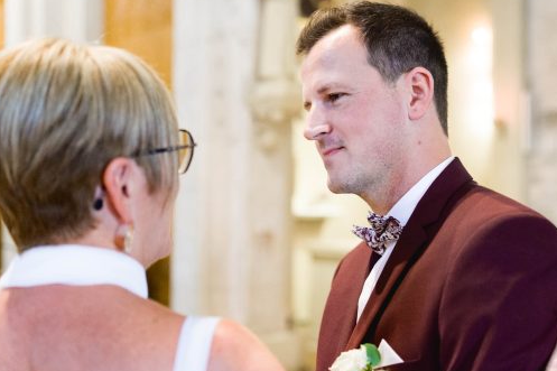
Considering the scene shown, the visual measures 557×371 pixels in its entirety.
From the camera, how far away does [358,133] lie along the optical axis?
1790 mm

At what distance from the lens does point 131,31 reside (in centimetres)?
724

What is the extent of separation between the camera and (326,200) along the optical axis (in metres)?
10.2

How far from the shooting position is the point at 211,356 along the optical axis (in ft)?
3.19

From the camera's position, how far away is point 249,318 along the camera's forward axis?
268 inches

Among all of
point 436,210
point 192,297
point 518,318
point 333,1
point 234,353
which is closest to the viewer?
point 234,353

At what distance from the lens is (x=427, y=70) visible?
71.4 inches

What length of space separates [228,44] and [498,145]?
3.39 metres

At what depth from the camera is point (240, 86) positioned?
6746 millimetres

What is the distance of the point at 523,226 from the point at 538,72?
7.13m

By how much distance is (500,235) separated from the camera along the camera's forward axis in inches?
55.6

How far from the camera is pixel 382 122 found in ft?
5.86

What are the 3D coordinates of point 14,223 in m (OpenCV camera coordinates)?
(-0.41, 0.06, 1.13)

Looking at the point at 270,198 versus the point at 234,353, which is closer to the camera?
the point at 234,353

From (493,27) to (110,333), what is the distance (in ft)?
26.4

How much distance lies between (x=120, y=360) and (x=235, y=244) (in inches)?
228

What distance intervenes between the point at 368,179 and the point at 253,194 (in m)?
5.10

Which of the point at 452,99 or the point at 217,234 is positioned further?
the point at 452,99

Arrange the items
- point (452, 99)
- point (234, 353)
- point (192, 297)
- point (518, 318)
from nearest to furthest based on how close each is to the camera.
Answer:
point (234, 353)
point (518, 318)
point (192, 297)
point (452, 99)

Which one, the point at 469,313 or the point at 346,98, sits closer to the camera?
the point at 469,313

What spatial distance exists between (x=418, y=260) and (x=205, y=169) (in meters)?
5.17

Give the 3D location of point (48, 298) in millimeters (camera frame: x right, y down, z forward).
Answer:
(-329, 162, 1051)

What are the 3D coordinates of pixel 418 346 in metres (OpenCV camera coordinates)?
(0.29, 0.33, 1.47)
